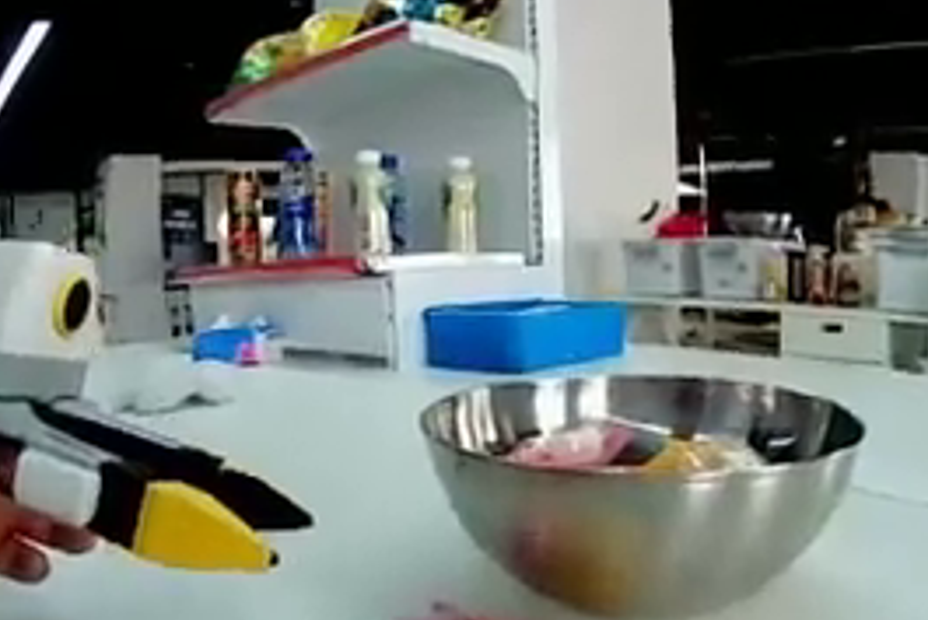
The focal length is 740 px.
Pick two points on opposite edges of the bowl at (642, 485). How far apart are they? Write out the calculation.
Physical span ≈ 15.7 cm
Edges: (446, 495), (842, 495)
Apparent span = 842 - 446 = 396 px
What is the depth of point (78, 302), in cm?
27.8
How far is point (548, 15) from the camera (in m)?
1.223
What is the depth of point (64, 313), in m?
0.271
